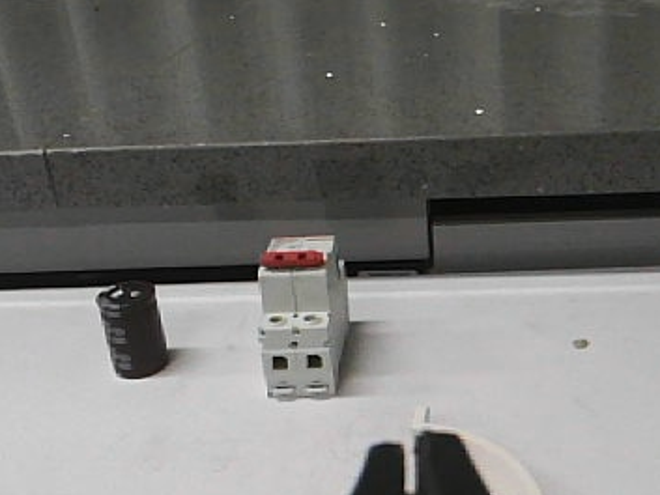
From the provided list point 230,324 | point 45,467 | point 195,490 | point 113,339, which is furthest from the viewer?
point 230,324

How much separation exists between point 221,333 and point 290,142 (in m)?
0.120

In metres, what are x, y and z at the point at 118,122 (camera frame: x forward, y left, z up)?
(0.619, 0.137, 0.082)

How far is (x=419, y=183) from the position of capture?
21.87 inches

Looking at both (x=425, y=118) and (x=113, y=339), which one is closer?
(x=113, y=339)

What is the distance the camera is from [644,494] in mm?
381

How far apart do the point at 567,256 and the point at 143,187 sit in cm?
26.8

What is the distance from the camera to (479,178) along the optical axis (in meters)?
0.549

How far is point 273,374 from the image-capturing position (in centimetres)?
47.2

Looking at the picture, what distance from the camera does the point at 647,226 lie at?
0.559m

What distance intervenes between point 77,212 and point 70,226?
13 millimetres

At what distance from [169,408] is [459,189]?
0.211 metres

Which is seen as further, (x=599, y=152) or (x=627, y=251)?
(x=627, y=251)

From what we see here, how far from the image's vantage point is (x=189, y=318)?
56.5cm

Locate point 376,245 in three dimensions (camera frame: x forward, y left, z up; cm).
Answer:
(58.8, -3.0, 0.1)

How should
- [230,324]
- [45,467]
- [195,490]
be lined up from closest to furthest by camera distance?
[195,490] < [45,467] < [230,324]

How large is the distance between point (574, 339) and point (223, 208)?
232 millimetres

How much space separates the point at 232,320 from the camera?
22.02 inches

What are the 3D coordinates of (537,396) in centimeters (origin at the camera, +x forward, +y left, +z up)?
(45.5, -10.4, -7.5)

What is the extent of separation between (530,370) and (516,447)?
0.216 feet

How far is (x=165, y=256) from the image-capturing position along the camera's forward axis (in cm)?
61.0

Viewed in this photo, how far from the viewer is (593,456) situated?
1.335 ft

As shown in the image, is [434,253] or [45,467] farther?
[434,253]
